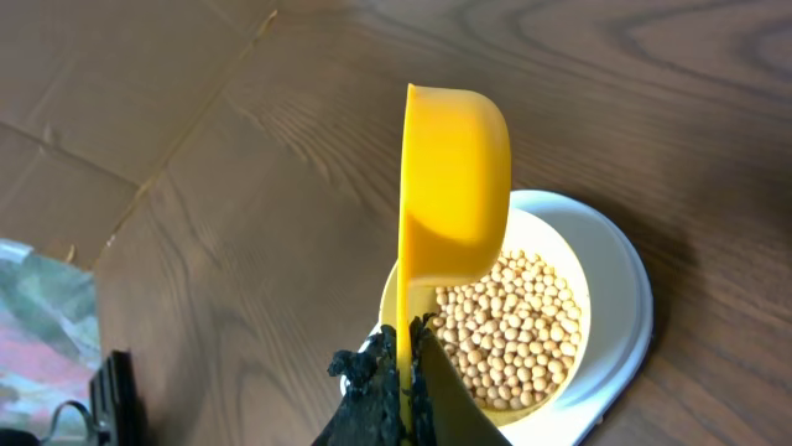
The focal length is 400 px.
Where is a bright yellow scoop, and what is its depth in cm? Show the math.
Pixel: (454, 149)
Edge pixels: (398, 236), (501, 240)
Size in the image = sqrt((501 - 398)**2 + (240 - 236)**2) = 103 px
True size ~ 2.8 cm
Depth = focal length * true size / size in the image = 400 * 2.8 / 103 = 10.9 cm
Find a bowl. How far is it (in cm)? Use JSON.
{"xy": [532, 236], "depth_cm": 23.6}
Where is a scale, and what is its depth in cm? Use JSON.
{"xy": [559, 426], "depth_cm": 21.9}
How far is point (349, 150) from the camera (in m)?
0.48
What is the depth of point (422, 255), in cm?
10.6
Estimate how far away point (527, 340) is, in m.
0.23
